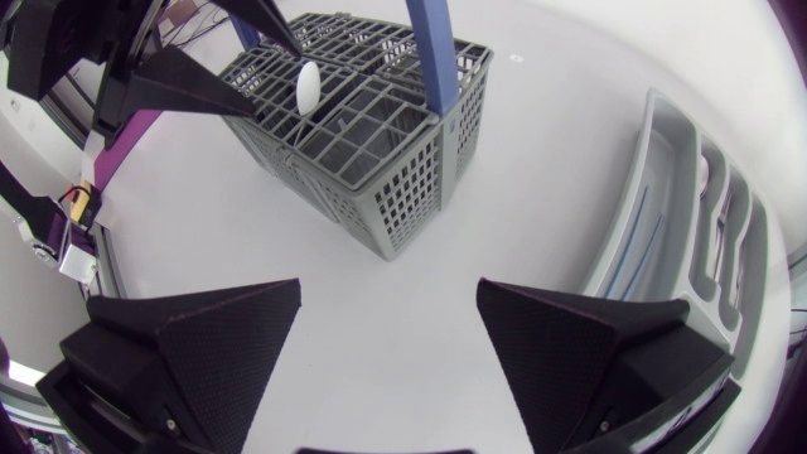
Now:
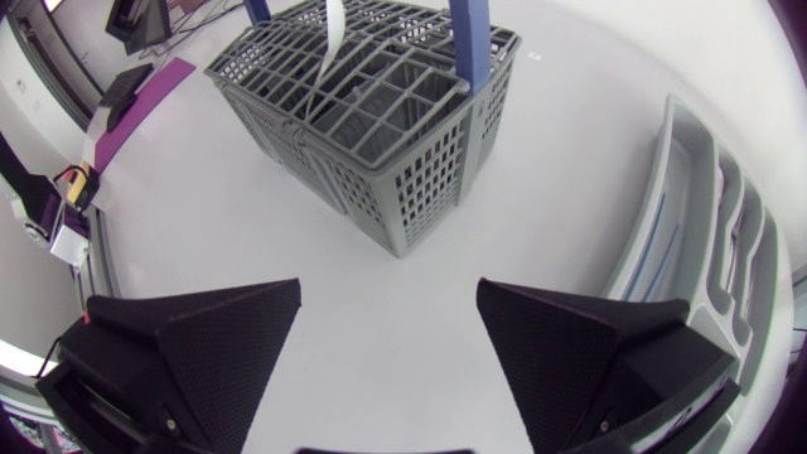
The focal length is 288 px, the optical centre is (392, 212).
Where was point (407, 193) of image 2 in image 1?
[389, 205]
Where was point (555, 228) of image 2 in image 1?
[536, 227]
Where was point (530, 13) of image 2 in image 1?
[512, 13]
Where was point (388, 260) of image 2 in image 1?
[379, 263]
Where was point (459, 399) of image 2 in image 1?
[450, 388]
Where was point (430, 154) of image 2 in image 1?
[407, 170]
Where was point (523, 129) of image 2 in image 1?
[505, 132]
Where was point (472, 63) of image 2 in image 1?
[439, 86]
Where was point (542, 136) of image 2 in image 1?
[523, 138]
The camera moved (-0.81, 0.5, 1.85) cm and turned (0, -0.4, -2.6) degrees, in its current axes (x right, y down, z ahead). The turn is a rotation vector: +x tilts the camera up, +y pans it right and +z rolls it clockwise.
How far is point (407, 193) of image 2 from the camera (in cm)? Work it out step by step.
In image 1: (389, 205)
Lens distortion: small
With the camera's turn undone = (389, 205) rotated by (0, 0.4, 2.6) degrees = (391, 205)
Parallax in x = 391 - 407 = -16 px
Pixels from centre = 391 - 392 = -1 px
Depth = (focal length · move right - pixels from centre · move ahead) / parallax = (288 · (-0.81) - (-1) · 1.85) / (-16) = (-233.28 - (-1.85)) / (-16) = -231.43 / (-16) = 14.5 cm
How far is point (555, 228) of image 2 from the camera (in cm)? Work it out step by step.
In image 1: (536, 227)
Lens distortion: too large to triangulate
Estimated depth ≈ 21.2 cm
